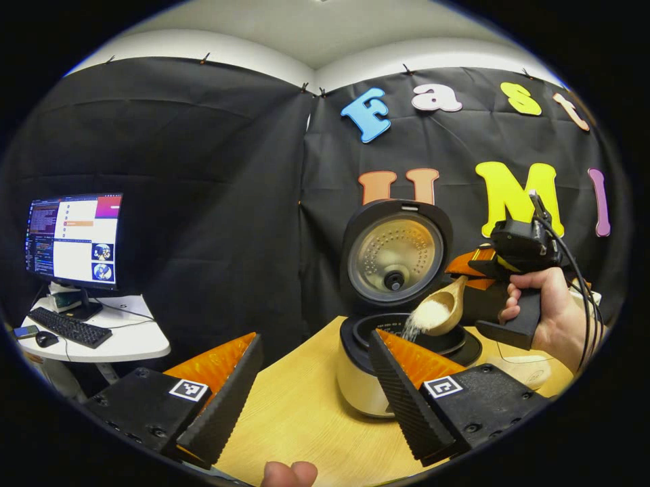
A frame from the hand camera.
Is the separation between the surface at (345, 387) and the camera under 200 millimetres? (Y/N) N
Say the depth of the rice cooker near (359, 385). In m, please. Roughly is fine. 0.23 metres
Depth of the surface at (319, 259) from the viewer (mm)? 906 millimetres
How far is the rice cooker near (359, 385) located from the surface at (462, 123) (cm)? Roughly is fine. 94 centimetres
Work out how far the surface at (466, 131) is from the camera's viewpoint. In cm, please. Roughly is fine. 56 centimetres
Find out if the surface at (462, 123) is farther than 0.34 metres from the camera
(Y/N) Y
